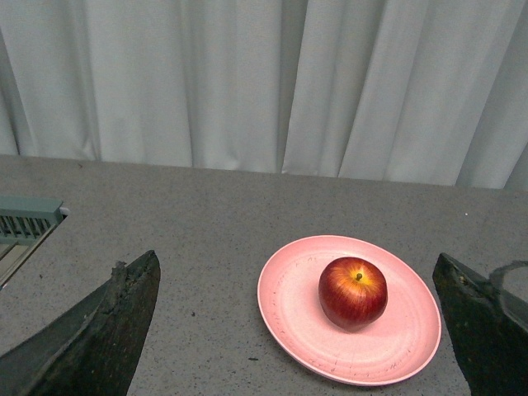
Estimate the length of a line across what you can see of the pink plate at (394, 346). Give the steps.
Real span ~ 22.0 cm
Edges: (264, 268), (434, 353)
Span in pixels = sqrt((434 - 264)**2 + (353 - 268)**2) = 190 px
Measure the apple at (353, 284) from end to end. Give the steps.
Real span ~ 8.4 cm
Edges: (353, 257), (353, 331)
Span in pixels = 331 - 257 = 74 px
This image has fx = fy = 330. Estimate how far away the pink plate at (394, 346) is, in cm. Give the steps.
Distance from the camera = focal length * real span / span in pixels = 330 * 22.0 / 190 = 38.2 cm
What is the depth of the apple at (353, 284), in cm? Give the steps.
Distance from the camera = focal length * real span / span in pixels = 330 * 8.4 / 74 = 37.5 cm
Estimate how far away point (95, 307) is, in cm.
7.2
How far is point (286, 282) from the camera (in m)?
0.45
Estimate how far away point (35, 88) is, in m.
0.65
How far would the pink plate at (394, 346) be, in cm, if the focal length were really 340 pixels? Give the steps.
Distance from the camera = focal length * real span / span in pixels = 340 * 22.0 / 190 = 39.4 cm
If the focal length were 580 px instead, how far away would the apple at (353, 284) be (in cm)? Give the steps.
Distance from the camera = focal length * real span / span in pixels = 580 * 8.4 / 74 = 65.8 cm
